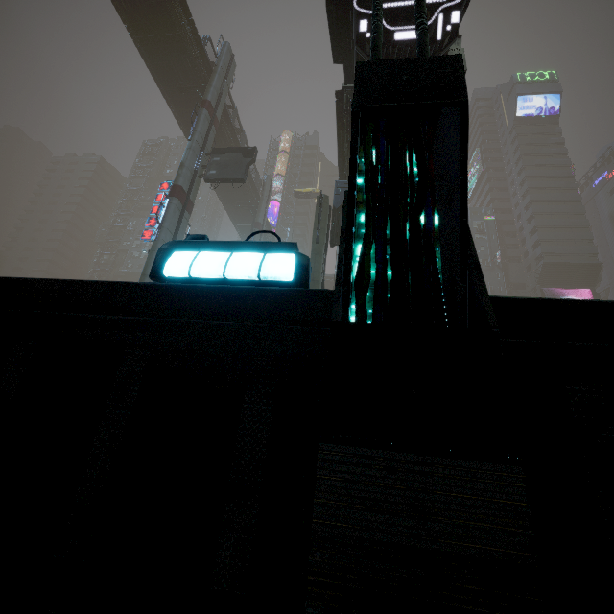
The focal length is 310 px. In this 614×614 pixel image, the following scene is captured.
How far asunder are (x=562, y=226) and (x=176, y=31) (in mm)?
66214

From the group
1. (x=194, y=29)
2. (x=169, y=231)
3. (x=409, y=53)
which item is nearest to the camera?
(x=409, y=53)

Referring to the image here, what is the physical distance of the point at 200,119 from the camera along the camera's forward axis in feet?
79.0

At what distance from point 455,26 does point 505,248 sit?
6382cm

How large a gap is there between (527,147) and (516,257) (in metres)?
24.2

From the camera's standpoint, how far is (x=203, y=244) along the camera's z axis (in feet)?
8.56

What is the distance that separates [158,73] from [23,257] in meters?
79.3

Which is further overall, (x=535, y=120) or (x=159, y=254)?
(x=535, y=120)

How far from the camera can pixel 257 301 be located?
2.32 meters

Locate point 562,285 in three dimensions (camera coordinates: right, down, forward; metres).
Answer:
(45.75, -3.86, 54.94)

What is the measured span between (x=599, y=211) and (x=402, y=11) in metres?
100

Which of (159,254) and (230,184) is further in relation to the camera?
(230,184)

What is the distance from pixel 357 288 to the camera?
166cm

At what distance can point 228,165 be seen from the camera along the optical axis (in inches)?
932

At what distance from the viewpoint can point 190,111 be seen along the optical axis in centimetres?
3044

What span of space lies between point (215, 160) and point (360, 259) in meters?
26.1

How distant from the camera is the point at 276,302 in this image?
2.30 m

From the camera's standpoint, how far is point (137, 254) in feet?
232

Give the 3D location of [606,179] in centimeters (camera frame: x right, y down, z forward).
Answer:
(7501, -3181, 7681)

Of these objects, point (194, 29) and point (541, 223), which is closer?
point (194, 29)

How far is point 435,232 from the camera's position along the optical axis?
187 cm

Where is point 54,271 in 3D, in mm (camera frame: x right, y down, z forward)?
(-64434, -8925, 78250)

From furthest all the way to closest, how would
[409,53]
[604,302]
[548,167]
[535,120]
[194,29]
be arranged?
[535,120]
[548,167]
[194,29]
[409,53]
[604,302]
